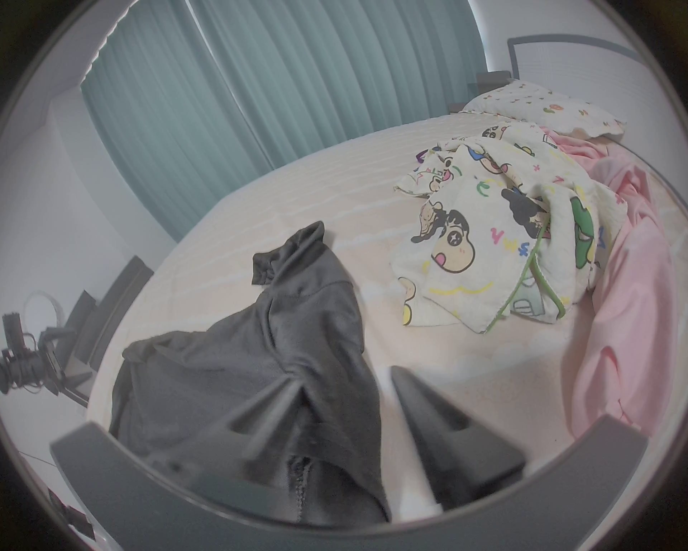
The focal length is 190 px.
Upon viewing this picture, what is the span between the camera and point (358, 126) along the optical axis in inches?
41.33

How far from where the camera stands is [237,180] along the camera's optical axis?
1.343 metres

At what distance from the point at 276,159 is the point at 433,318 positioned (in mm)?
1536

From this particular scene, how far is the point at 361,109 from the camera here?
96.3cm

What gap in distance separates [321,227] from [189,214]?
2.194 meters

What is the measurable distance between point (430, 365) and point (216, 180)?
1.927 m

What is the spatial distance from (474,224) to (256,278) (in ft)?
0.723

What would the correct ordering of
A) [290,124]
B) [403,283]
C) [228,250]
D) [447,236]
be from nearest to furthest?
[447,236] → [403,283] → [228,250] → [290,124]

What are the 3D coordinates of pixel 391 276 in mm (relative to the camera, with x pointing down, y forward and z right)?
(0, 164, 43)

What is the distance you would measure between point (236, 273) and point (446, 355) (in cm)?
29.9

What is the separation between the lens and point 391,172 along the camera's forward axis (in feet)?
1.070

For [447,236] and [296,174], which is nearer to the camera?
[447,236]

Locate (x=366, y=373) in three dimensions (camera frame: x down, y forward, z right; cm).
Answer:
(6.9, 12.3, 1.6)

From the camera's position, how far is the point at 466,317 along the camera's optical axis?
108 millimetres

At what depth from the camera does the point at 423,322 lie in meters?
0.123

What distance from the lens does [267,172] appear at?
1279mm

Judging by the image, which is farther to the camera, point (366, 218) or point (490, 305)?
point (366, 218)

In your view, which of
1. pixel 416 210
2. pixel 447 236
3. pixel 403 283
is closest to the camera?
pixel 447 236

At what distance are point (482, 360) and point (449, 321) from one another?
0.115ft

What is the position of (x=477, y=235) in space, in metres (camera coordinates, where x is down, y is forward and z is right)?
(-0.027, 0.107, 0.090)

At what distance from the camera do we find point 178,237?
5.873 feet

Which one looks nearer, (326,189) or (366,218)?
(366,218)

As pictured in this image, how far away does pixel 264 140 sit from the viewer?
1.105 m
